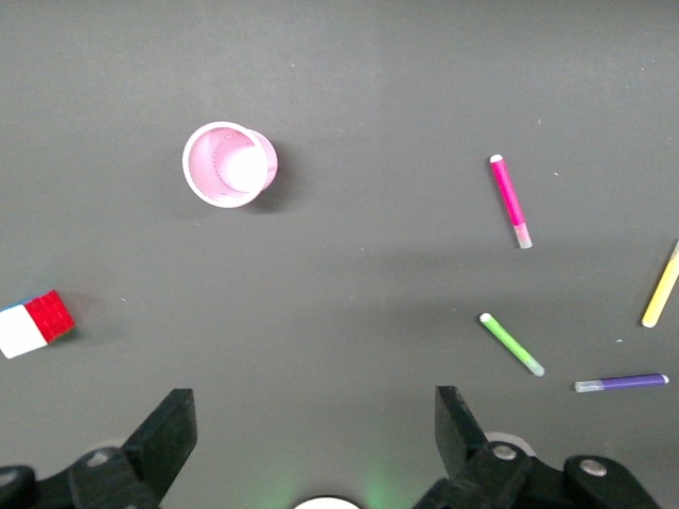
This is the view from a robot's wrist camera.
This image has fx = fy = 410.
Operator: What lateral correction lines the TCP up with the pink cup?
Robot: 13.3 cm left.
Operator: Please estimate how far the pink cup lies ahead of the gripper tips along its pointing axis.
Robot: About 37.8 cm.
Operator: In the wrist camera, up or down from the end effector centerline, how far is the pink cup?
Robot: 15.2 cm up.
